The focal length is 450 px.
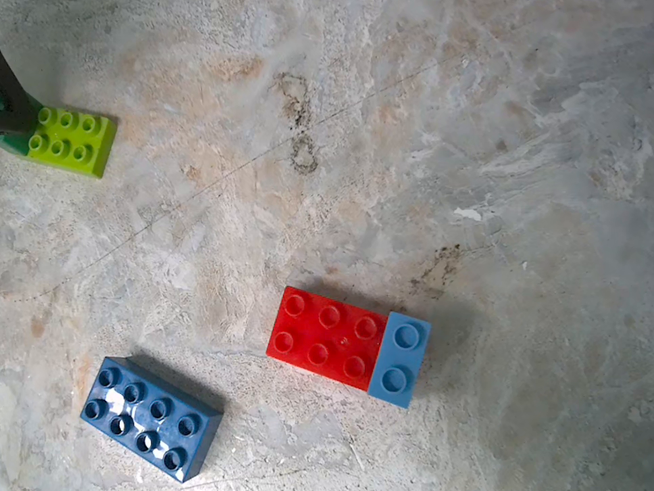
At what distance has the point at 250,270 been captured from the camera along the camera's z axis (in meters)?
0.22

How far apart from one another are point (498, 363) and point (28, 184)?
0.26m

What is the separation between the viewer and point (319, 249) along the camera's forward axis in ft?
0.73

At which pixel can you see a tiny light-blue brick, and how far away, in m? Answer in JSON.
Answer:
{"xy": [399, 358], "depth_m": 0.174}

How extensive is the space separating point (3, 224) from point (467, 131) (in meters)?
0.25

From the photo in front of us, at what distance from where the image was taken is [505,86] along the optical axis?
0.763ft

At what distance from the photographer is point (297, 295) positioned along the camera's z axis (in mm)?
200

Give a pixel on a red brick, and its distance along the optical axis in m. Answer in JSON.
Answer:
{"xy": [325, 336], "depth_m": 0.197}

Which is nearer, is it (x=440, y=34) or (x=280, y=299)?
(x=280, y=299)

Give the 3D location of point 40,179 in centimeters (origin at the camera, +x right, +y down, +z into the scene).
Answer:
(-16.7, -3.7, 24.7)

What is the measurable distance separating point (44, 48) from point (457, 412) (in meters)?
0.29

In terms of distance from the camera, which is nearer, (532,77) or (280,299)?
(280,299)

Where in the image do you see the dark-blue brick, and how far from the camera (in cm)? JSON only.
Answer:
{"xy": [149, 420], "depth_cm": 19.5}

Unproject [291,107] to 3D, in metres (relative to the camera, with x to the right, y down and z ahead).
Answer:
(-0.020, -0.064, 0.240)

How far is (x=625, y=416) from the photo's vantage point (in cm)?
19.9

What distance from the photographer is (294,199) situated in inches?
9.06

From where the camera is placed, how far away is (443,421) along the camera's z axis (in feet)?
0.67

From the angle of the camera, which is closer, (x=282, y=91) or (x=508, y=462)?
(x=508, y=462)

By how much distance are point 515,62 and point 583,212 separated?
0.228 ft

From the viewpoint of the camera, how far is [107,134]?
0.810 ft
